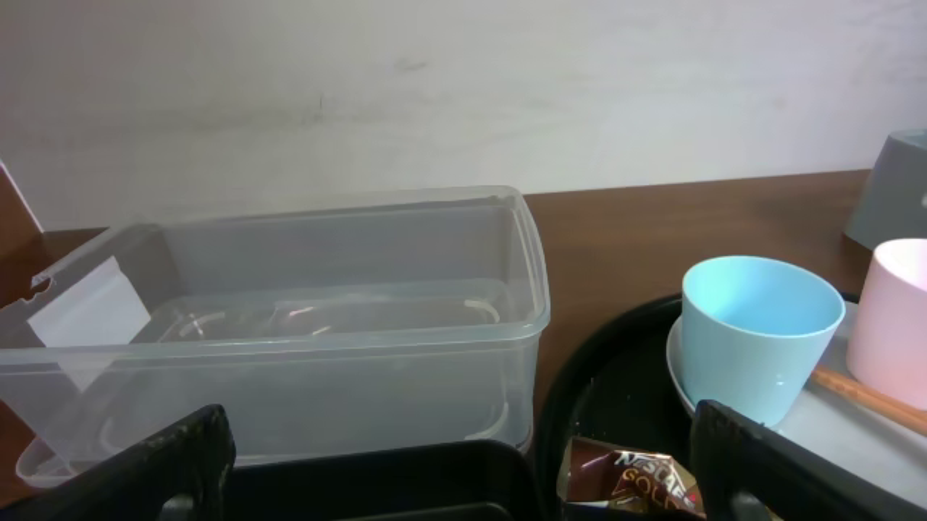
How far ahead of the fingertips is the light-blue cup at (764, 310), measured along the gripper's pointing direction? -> 0.178 meters
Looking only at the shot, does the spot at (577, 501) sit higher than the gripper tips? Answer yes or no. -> No
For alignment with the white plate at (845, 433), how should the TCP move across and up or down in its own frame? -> 0.225 meters right / 0.139 meters down
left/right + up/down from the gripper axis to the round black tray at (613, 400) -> 0.099 meters right / 0.148 meters down
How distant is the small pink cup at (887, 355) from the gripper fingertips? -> 0.313 meters
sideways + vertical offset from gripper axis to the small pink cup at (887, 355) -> 0.253 meters right / 0.100 meters down
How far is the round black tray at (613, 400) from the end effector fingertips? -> 0.245 meters
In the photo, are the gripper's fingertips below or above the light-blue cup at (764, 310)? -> Below
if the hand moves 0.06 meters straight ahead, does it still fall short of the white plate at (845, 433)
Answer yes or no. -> Yes
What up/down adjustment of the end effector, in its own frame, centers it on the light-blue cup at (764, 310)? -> 0.084 meters down
